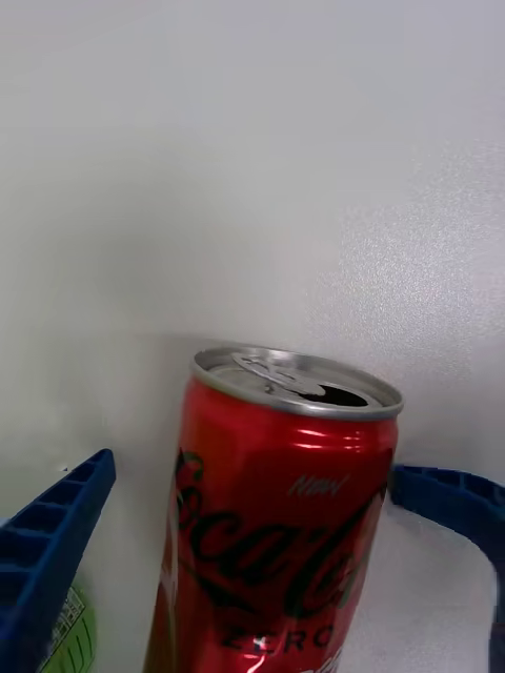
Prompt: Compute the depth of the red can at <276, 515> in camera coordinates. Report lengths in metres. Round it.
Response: about 0.08 metres

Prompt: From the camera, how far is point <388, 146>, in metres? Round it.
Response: about 0.12 metres

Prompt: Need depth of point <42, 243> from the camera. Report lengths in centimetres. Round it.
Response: about 14 centimetres

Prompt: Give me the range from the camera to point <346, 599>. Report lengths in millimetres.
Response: about 93 millimetres

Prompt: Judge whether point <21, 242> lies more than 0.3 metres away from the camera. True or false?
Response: false

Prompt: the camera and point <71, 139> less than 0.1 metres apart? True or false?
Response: false

